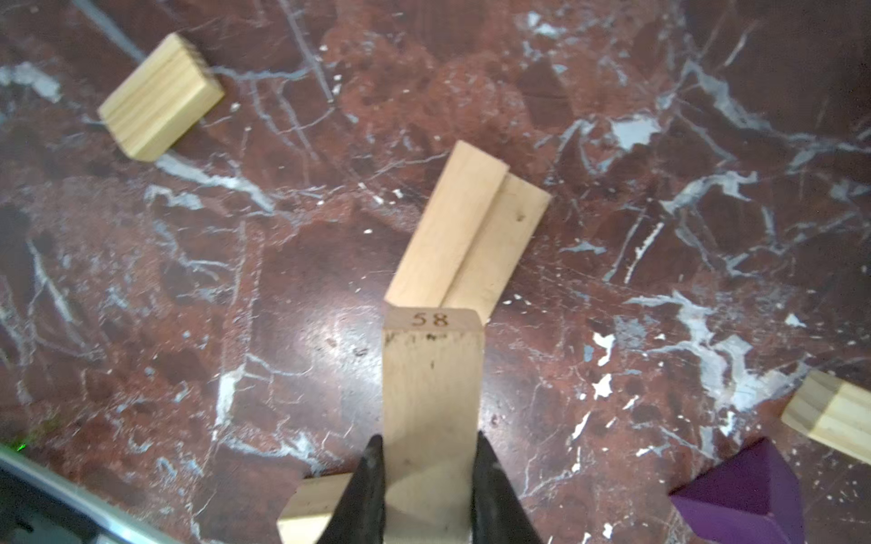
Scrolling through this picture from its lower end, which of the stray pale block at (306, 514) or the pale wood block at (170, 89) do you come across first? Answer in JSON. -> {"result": "the stray pale block"}
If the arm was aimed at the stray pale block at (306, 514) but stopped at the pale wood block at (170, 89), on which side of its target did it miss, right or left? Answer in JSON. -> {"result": "left"}
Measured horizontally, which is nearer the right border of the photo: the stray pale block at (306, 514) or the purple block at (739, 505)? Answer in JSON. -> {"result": "the purple block"}
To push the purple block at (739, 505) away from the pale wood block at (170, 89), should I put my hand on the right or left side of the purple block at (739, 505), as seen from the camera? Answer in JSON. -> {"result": "left"}
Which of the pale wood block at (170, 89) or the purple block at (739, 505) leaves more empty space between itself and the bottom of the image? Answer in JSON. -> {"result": "the pale wood block"}
